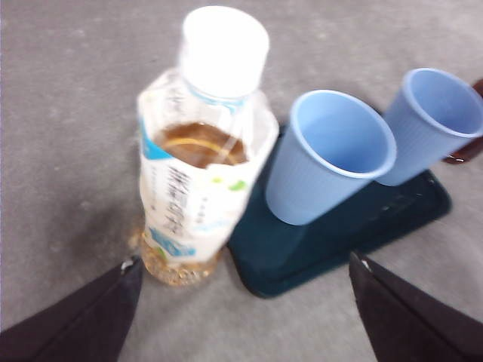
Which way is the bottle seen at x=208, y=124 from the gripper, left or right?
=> Left
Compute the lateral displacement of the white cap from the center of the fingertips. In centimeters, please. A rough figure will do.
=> 1 centimeter left
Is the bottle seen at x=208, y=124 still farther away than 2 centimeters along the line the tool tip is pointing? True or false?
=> True
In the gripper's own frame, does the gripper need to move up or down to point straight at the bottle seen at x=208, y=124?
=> Up
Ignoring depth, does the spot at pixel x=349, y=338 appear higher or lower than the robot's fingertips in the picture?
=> Lower
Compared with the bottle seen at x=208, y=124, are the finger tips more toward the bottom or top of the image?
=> Bottom
